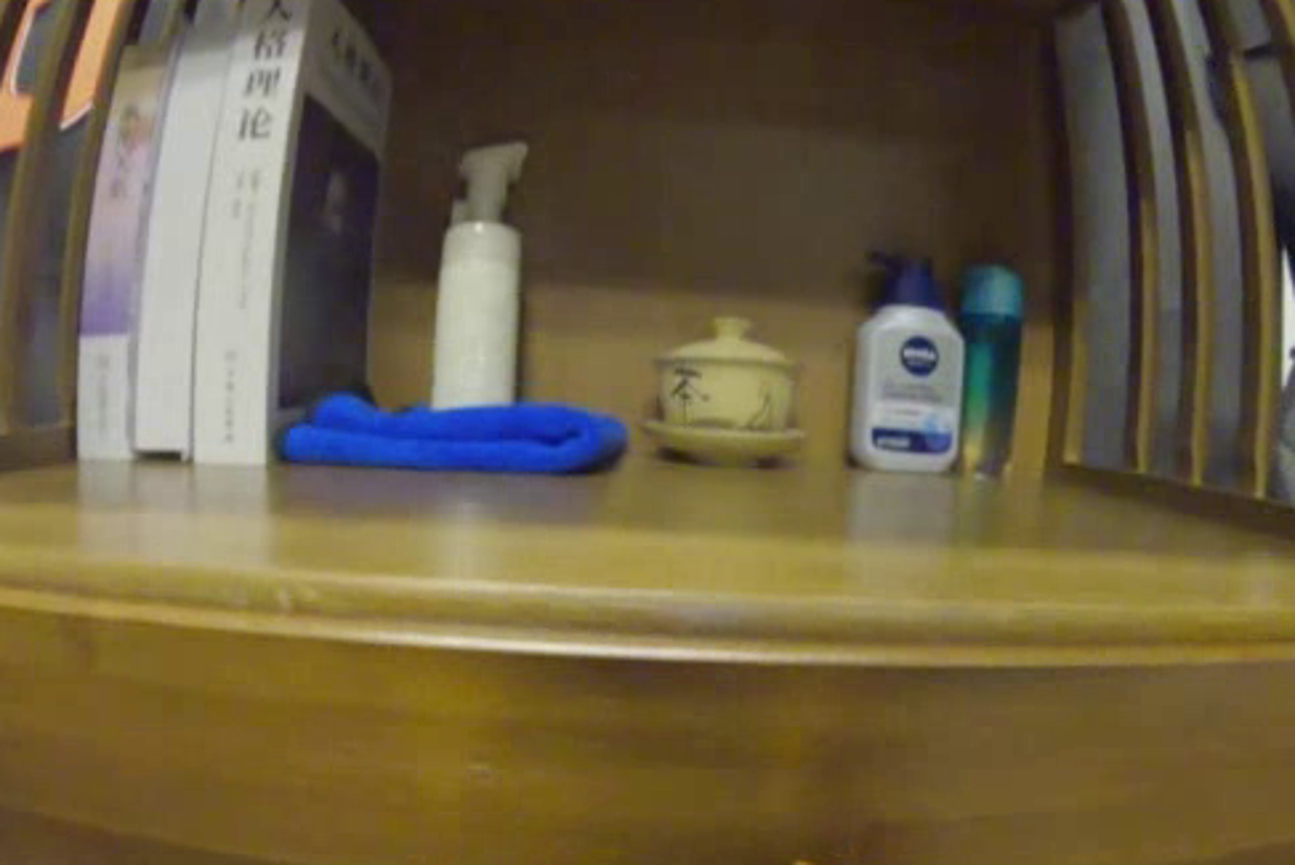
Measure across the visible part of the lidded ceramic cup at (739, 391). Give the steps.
Physical span ≈ 6.9 cm
Opposite edges: (658, 386), (796, 396)
Span in the image = √((796 − 658)² + (396 − 386)²) = 138 px
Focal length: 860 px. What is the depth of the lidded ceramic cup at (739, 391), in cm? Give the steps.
Depth = focal length × physical span ÷ span in the image = 860 × 6.9 ÷ 138 = 43.0 cm
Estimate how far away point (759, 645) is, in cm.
14.8
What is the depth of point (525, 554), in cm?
18.3
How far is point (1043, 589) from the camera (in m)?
0.165
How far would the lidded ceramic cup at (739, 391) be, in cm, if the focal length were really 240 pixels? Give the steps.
Depth = focal length × physical span ÷ span in the image = 240 × 6.9 ÷ 138 = 12.0 cm
